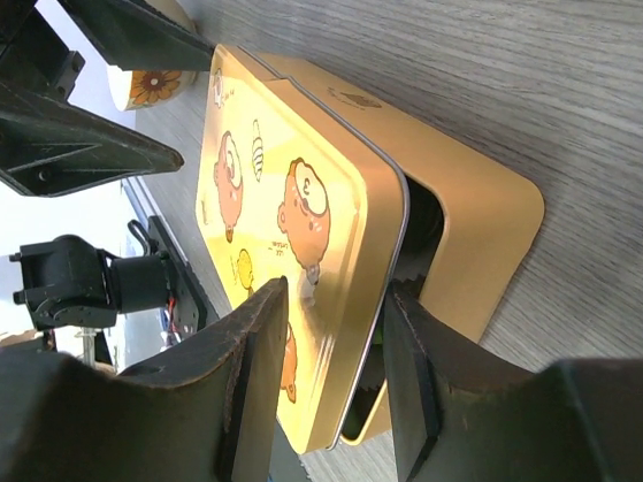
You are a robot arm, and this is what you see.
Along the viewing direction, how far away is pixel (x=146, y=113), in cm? Approximately 59.2 cm.
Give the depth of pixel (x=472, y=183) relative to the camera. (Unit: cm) Roughly 13.6 cm from the viewpoint.
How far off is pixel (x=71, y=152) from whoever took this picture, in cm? Roughly 22.0 cm from the viewpoint.
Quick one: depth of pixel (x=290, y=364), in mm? Somewhere near 166 mm.
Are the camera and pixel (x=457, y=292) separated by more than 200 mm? No
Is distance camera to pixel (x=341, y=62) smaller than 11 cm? No
